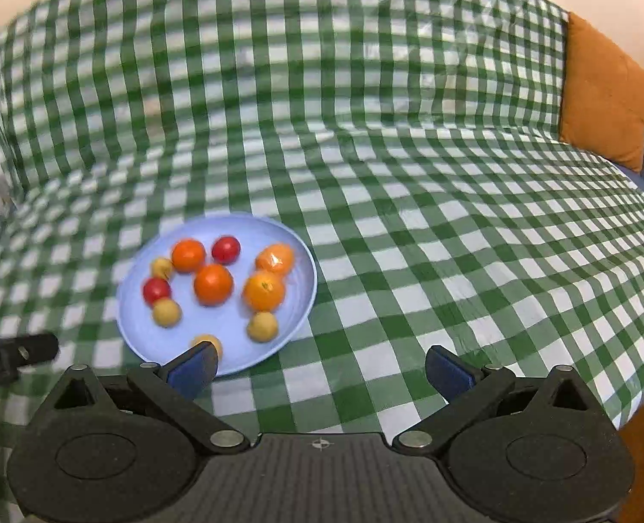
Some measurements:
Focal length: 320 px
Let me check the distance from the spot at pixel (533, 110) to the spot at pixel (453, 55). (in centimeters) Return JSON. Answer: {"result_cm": 30.5}
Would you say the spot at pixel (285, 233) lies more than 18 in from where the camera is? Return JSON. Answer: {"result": false}
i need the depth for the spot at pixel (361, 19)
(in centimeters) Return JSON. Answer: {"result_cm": 48.0}
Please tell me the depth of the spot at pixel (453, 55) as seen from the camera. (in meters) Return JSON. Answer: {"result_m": 0.544}
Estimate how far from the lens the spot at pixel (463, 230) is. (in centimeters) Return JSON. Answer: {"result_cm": 37.8}
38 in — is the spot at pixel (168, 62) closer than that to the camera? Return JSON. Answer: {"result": true}
